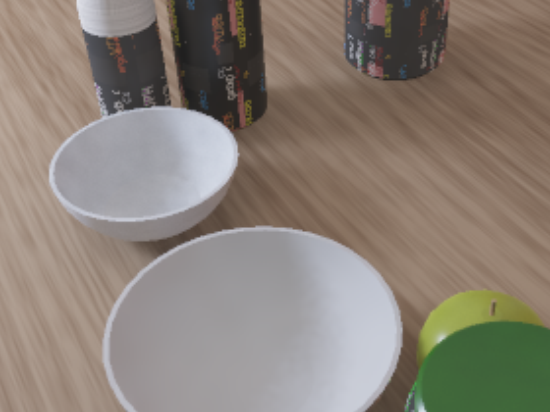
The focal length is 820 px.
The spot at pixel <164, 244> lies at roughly 22.0 inches from the camera.
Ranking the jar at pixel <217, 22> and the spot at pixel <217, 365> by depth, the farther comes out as the jar at pixel <217, 22>.
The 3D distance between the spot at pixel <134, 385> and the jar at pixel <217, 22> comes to 10.8 inches.
